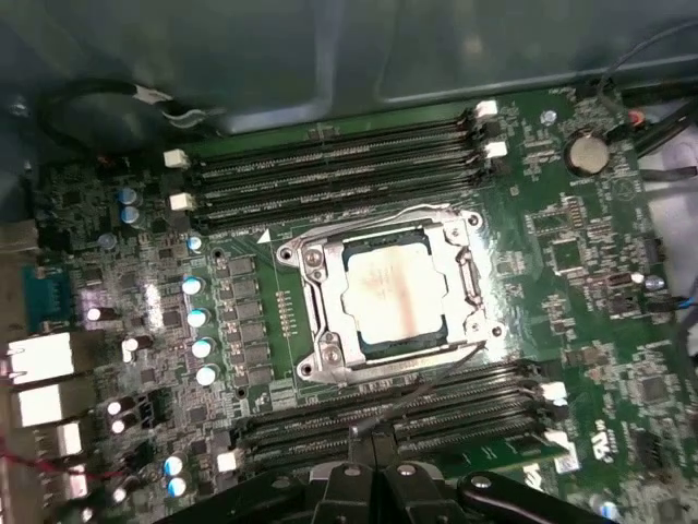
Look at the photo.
> For this image, is pixel (398, 474) less than 20cm away from the camera?
Yes
> For this image, is pixel (436, 281) less than 50cm away from the camera?
Yes
> For this image, is the cpu at (389, 293) less than 10cm away from the camera?
No
> For this image, is the green motherboard at (611, 284) less than 10cm away from the camera?
No
> For this image, is pixel (423, 475) less than 20cm away from the camera?
Yes
> For this image, is pixel (635, 52) less than 30cm away from the camera?
Yes
> depth from camera for pixel (21, 31)
Round it.
13cm
> How far is the green motherboard at (611, 284) located from the cpu at (389, 293)? Round it.
11cm
